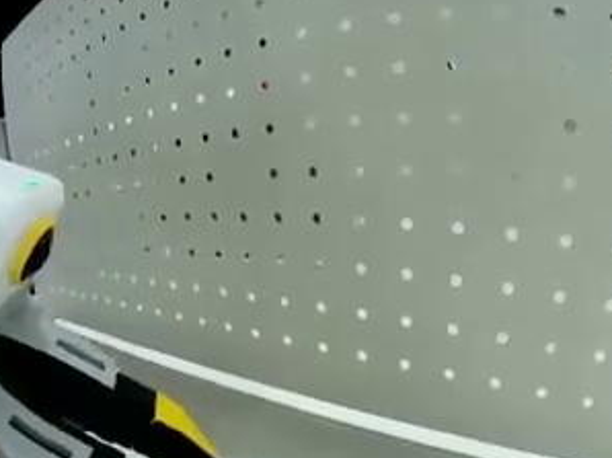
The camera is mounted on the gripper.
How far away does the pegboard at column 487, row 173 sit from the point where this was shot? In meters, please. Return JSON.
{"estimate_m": 0.185}
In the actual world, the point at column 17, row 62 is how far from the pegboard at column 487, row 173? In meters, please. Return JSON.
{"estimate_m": 0.491}
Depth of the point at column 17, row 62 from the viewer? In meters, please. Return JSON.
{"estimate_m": 0.396}
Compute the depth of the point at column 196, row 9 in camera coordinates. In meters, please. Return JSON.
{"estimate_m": 0.251}
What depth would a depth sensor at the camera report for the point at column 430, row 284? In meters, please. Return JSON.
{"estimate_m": 0.210}
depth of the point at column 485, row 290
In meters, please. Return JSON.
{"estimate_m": 0.195}
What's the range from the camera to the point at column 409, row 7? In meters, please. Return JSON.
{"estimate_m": 0.186}
